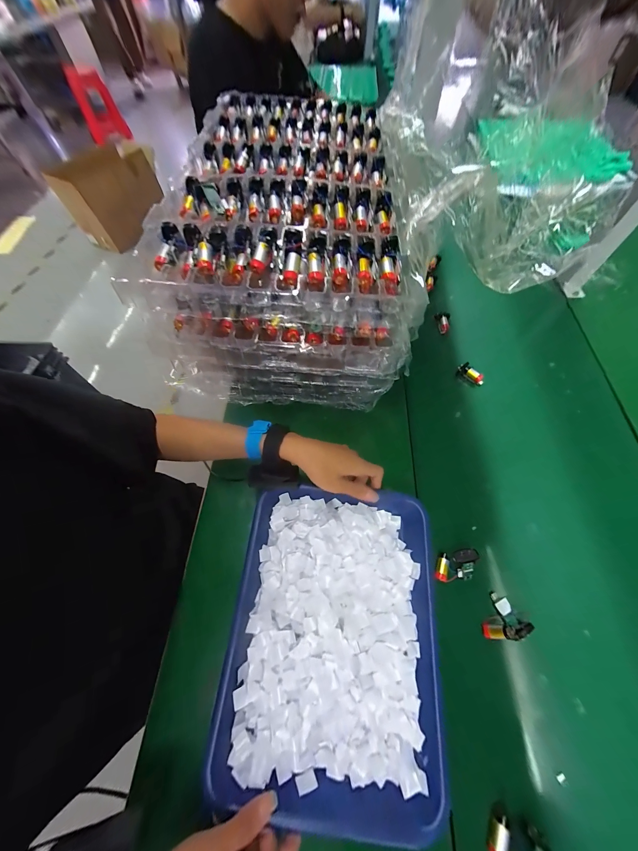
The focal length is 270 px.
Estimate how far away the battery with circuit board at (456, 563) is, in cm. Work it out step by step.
Opposite edges: (436, 561), (477, 561)
Real size ~ 5.7 cm
Size in the image = 477 - 436 = 41 px
Distance = focal length * real size / size in the image = 270 * 5.7 / 41 = 37.5 cm
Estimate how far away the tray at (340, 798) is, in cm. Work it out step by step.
Opposite edges: (326, 492), (326, 838)
Real size ~ 44.1 cm
Size in the image = 838 - 492 = 346 px
Distance = focal length * real size / size in the image = 270 * 44.1 / 346 = 34.4 cm
